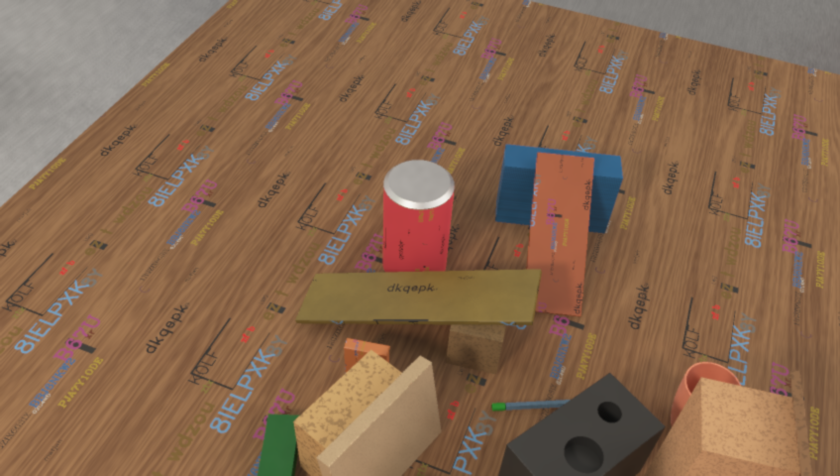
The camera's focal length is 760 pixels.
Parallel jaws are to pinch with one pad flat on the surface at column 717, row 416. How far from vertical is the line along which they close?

About 0 degrees

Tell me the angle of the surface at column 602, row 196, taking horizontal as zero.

About 90 degrees

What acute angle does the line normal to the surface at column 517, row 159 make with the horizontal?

About 90 degrees

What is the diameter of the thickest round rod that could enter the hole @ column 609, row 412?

About 0.019 meters

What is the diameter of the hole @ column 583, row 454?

About 0.030 meters

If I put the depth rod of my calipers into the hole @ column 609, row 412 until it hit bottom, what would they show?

About 0.026 meters

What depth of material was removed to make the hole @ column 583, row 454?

About 0.014 meters

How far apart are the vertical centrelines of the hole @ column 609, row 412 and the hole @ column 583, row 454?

About 0.045 meters

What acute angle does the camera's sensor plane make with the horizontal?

About 43 degrees

